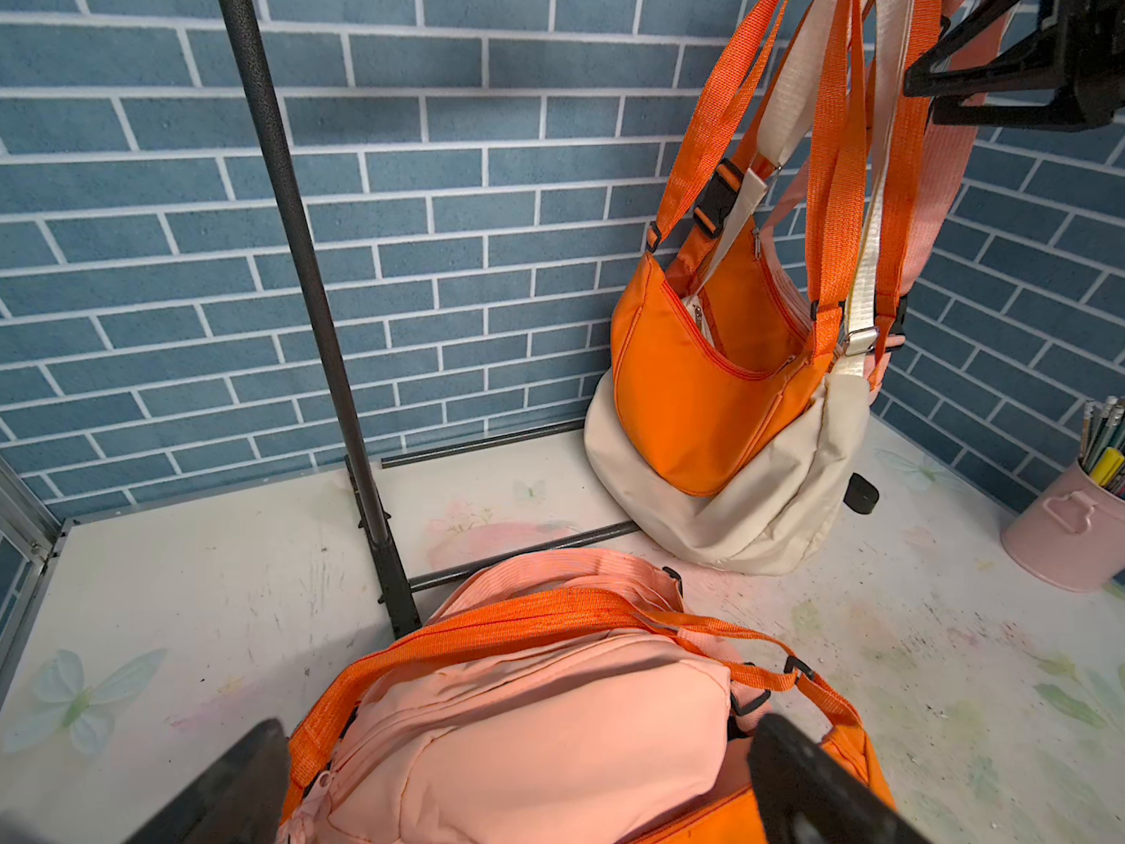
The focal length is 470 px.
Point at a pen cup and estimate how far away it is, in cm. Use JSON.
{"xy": [1081, 533], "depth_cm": 51.2}
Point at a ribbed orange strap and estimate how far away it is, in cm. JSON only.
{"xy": [729, 89], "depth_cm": 40.2}
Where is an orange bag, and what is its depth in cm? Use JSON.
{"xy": [720, 374], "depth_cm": 49.7}
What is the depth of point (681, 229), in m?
0.622
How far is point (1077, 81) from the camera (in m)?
0.250
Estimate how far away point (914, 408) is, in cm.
78.1
